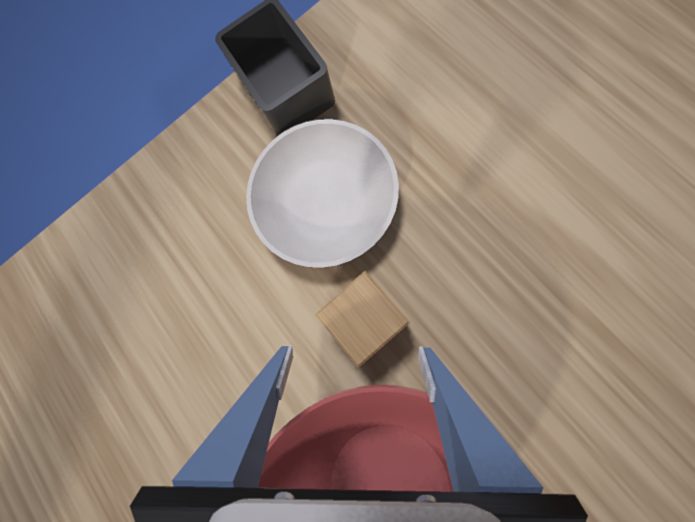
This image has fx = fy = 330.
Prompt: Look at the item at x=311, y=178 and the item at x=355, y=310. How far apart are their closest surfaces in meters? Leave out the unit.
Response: 0.013

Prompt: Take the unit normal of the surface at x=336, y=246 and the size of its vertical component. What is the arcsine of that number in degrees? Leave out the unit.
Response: 54

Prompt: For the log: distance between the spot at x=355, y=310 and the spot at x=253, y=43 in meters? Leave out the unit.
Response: 0.214

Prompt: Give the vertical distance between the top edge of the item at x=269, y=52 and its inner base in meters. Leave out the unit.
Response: 0.030

